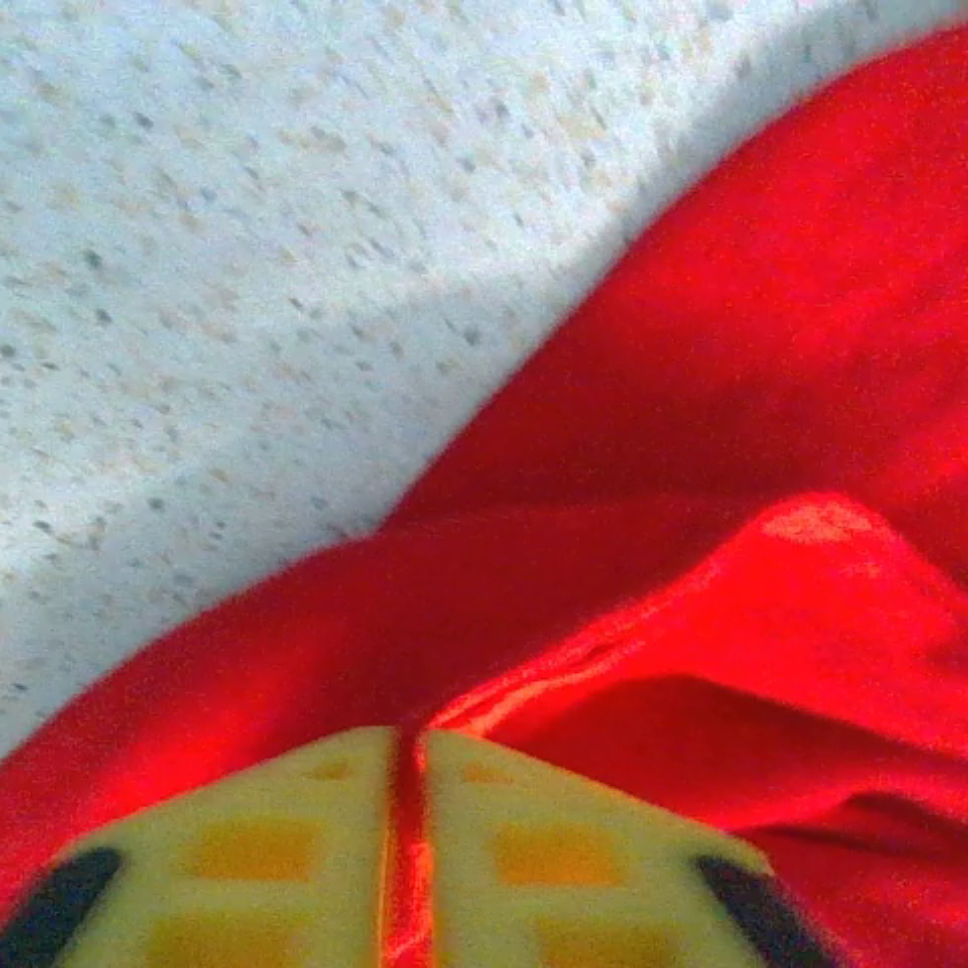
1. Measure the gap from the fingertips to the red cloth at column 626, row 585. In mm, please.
40 mm
